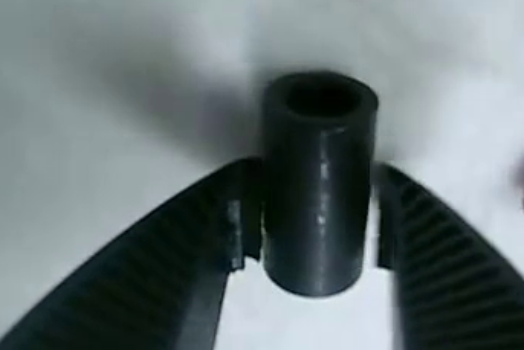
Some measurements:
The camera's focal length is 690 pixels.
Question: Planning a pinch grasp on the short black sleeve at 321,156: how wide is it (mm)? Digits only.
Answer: 19

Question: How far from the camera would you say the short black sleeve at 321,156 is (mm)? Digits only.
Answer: 111

